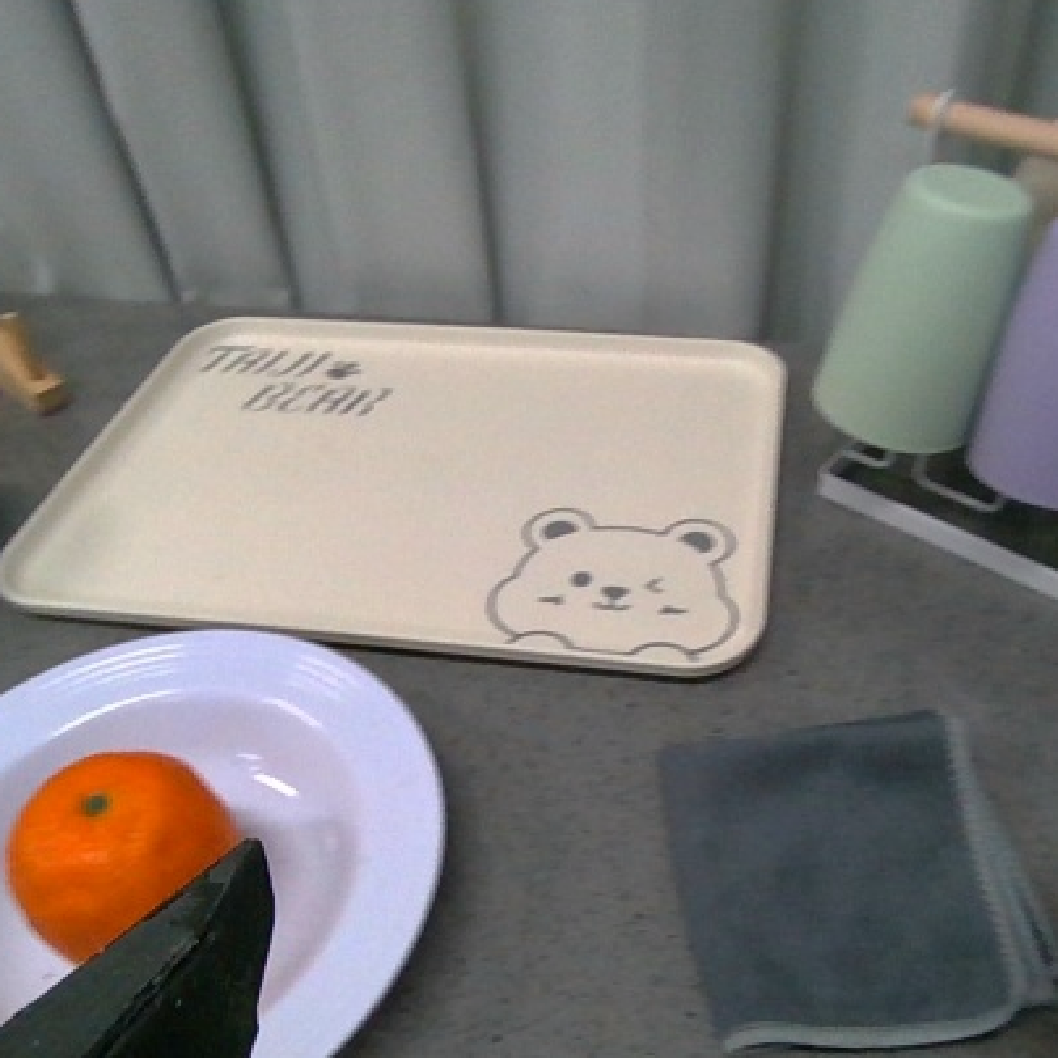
Would a 20 centimetres gap between the fingers be too small for the grey cloth near (857,896)? Answer yes or no. Answer: No
Centring the grey cloth near (857,896) horizontally in the frame: does it need to travel right or left? Answer: left
